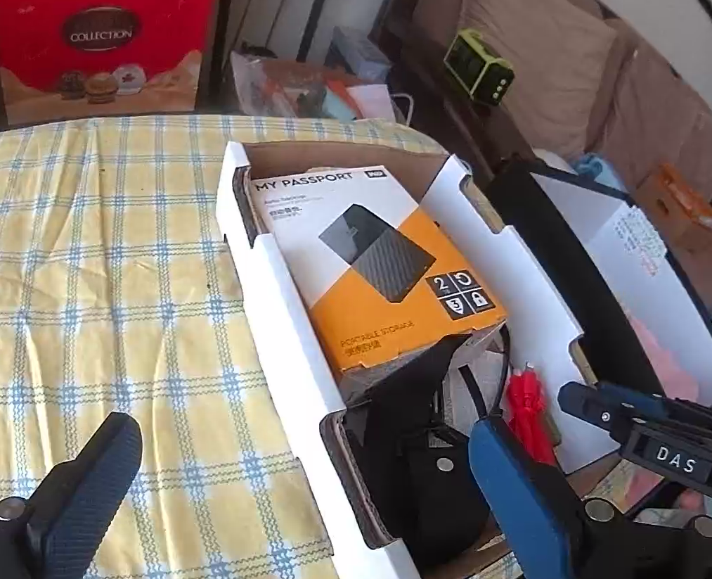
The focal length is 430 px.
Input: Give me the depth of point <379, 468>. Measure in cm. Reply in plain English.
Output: 18.9 centimeters.
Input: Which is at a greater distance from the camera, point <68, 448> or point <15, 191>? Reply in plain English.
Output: Point <15, 191> is deeper.
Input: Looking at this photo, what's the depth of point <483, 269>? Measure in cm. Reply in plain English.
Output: Depth: 31.0 centimeters.
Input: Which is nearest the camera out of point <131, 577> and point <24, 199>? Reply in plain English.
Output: Point <131, 577> is the nearer one.
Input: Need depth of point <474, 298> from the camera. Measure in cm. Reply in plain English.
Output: Around 22.3 centimeters.
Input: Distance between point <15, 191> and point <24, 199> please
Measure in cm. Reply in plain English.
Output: About 1.3 centimeters, straight-line.
